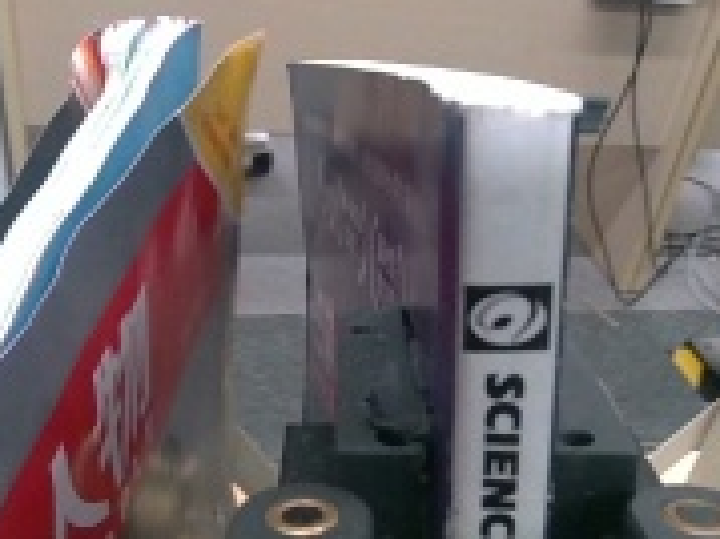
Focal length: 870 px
Tell me how far into the scene the spot at pixel <42, 331> sits, measured from the camera.
A) 9 inches B) 2 inches C) 4 inches D) 17 inches
=> C
Tell me how far into the scene the red-covered magazine at pixel <54, 452> sits, measured from the camera.
A) 29 inches B) 4 inches C) 8 inches D) 16 inches
=> B
Tell me how far into the scene the spot at pixel <693, 82> sits, measured from the camera.
A) 15 inches B) 8 inches C) 63 inches D) 31 inches
=> C
Tell me how far into the scene the spot at pixel <617, 166> sits, measured from the camera.
A) 43 inches B) 67 inches
=> B
Tell me how far into the scene the spot at pixel <392, 30> sits, measured from the camera.
A) 31 inches B) 17 inches C) 57 inches D) 105 inches
=> C
Tell me how far into the scene the spot at pixel <633, 279> sits, measured from the camera.
A) 7 inches B) 34 inches C) 16 inches D) 73 inches
=> D
I need the actual distance from the spot at pixel <392, 30> to the red-covered magazine at pixel <54, 452>, not the on-screen one.
A) 172 inches B) 97 inches C) 31 inches D) 55 inches
=> D
